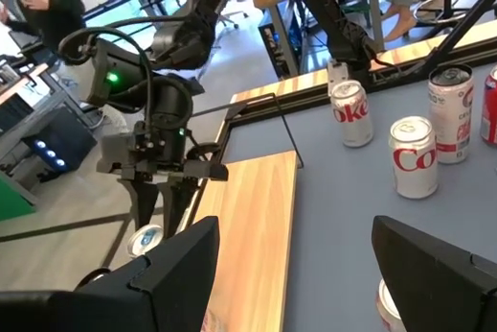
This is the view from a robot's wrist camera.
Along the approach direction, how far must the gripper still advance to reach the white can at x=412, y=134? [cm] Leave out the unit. 33.2
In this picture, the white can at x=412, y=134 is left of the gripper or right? right
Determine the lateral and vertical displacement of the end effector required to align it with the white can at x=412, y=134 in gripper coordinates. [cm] 19.3 right / 3.9 down
